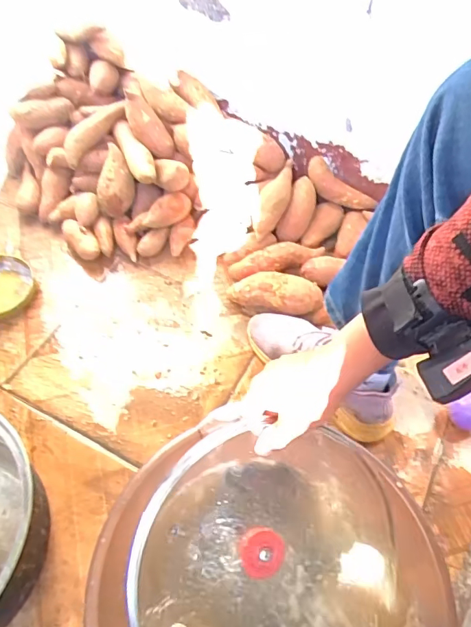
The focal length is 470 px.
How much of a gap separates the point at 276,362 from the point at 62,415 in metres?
0.38

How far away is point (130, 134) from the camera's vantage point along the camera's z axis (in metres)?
0.85

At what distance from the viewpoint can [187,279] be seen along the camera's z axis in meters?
0.83

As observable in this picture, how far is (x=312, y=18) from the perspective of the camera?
1.811 feet

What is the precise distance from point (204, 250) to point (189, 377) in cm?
26.6

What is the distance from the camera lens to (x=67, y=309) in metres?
0.78

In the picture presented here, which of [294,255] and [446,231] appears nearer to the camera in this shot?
[446,231]

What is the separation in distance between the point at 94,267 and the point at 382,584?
652 millimetres

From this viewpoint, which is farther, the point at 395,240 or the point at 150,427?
the point at 150,427

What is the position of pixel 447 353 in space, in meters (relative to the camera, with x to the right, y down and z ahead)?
(0.153, 0.029, 0.339)

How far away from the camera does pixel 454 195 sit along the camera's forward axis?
0.39 meters

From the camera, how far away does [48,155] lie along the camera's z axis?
894mm

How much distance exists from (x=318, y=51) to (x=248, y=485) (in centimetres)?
57.1

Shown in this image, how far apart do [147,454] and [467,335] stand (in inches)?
18.50

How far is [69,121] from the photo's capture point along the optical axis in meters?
0.90

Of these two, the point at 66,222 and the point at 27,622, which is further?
the point at 66,222

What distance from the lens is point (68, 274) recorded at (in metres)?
0.84

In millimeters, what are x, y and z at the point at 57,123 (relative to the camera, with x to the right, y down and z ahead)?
(-342, -366, 901)

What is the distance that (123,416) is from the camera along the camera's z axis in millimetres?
681

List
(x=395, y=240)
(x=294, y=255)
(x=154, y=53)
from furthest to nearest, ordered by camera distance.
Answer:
(x=154, y=53) → (x=294, y=255) → (x=395, y=240)

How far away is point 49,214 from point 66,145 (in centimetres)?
13.0

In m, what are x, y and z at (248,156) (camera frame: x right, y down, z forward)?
(0.024, -0.292, 0.869)

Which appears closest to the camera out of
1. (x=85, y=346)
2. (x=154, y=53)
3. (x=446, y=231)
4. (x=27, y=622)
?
(x=446, y=231)
